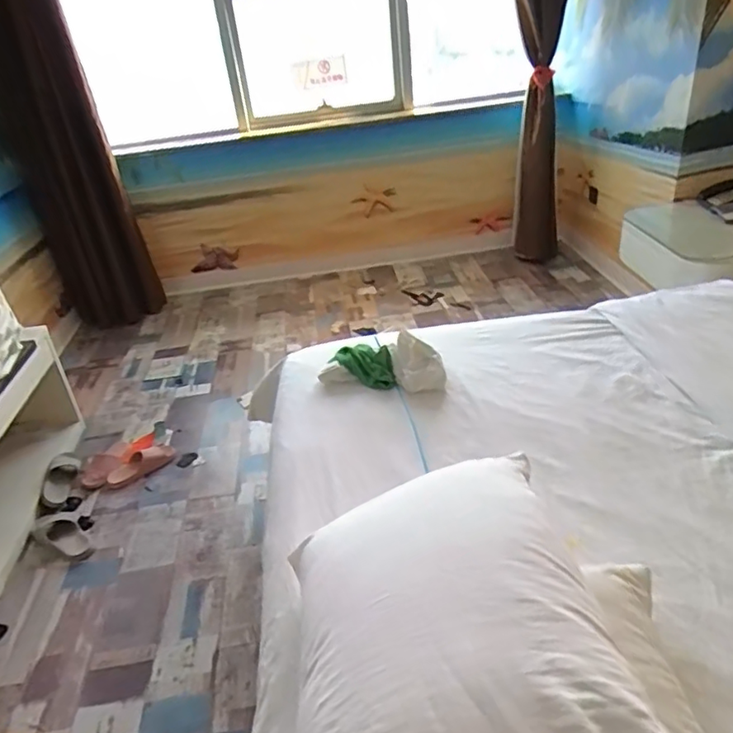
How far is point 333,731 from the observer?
0.523 m

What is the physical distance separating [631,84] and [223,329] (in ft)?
6.630

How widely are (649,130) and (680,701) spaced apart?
2.160 meters

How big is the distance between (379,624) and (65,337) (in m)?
2.471

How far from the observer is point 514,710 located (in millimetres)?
473

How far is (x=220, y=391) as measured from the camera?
2.337 meters

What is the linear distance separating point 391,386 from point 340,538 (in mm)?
688

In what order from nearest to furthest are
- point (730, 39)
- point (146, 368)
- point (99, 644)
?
point (99, 644)
point (730, 39)
point (146, 368)

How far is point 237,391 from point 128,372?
20.56 inches

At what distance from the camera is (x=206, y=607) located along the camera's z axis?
1512 millimetres

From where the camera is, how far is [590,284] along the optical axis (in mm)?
2607

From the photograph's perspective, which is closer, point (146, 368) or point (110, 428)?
point (110, 428)

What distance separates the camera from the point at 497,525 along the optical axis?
0.702 meters

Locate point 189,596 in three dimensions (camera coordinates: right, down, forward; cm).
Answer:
(-46.5, 60.3, 152.7)

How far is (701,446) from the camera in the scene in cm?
117.8

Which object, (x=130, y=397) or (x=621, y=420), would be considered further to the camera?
(x=130, y=397)

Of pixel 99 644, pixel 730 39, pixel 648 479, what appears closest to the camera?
pixel 648 479

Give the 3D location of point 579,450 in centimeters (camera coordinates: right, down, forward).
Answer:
(44.1, 17.3, 120.3)

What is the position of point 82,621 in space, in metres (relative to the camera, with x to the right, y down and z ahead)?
(-0.721, 0.648, 1.476)

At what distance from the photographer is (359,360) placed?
1.514 m

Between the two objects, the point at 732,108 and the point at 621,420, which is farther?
the point at 732,108

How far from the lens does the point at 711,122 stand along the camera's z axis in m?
2.033

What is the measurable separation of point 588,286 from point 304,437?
1770 mm
